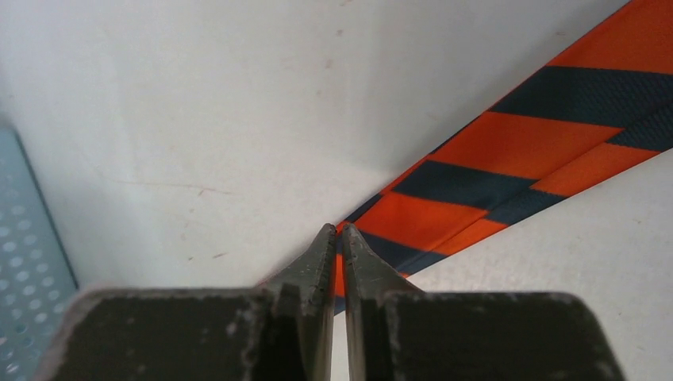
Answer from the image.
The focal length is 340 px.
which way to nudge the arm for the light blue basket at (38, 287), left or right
left
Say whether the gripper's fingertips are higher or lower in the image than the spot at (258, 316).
higher
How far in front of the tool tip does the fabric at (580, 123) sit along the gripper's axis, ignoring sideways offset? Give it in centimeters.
1.9 cm
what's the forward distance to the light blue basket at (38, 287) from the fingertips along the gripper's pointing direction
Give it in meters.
0.054 m
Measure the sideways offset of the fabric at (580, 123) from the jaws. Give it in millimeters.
91 mm right
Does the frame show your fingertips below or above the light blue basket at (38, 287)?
above
